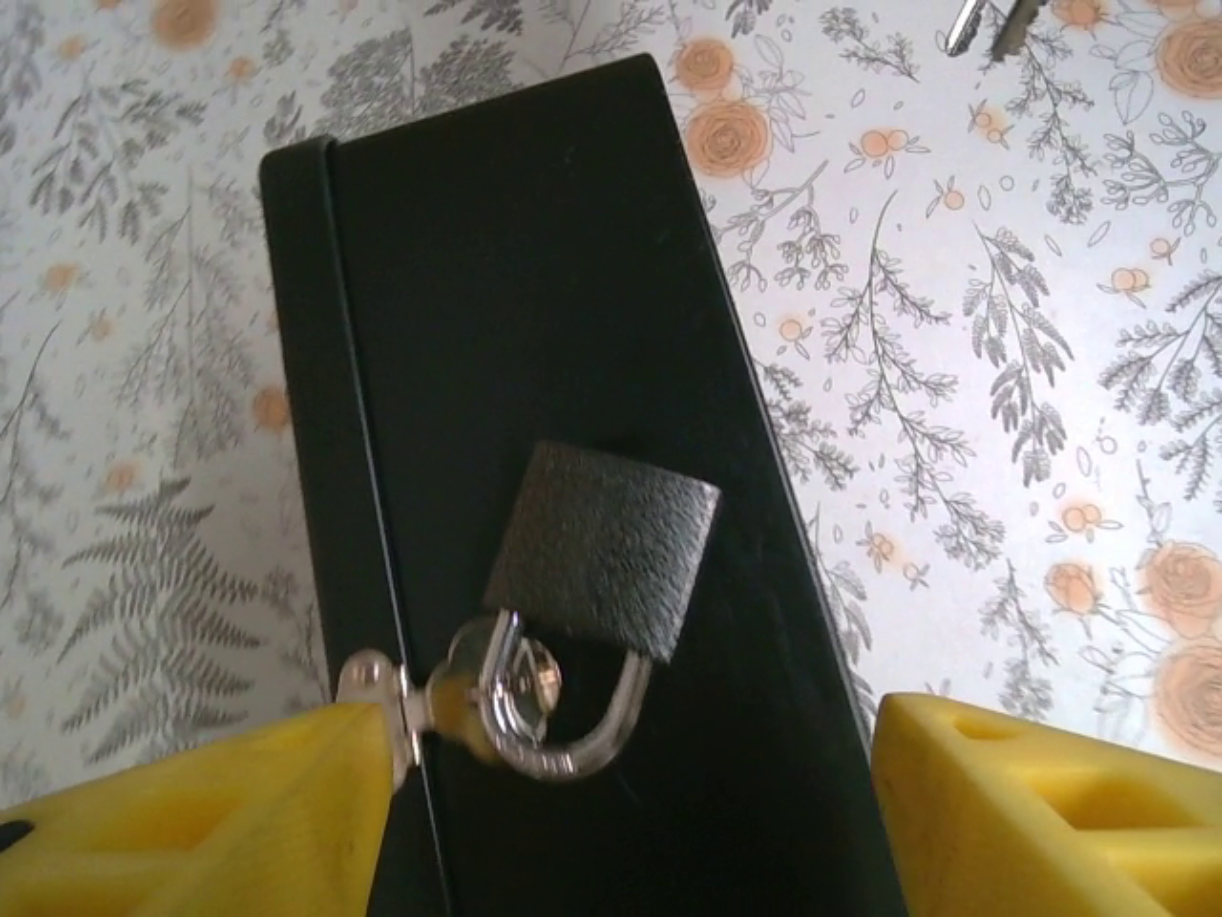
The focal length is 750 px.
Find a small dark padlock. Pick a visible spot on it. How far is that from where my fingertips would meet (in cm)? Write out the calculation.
Where the fingertips would meet: at (631, 732), depth ≈ 9.4 cm
Small dark padlock: at (604, 543), depth ≈ 11.4 cm
Forward = object depth - fingertip depth = 11.4 - 9.4 = 2.0 cm
Right of the fingertips ≈ -0.4 cm
Down from the fingertips ≈ -2.2 cm
Total distance = √(forward² + right² + down²) = √(2.0² + (-0.4)² + (-2.2)²) = 3.0 cm
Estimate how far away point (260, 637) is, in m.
0.319
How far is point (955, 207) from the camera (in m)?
0.313
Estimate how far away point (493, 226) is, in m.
0.145
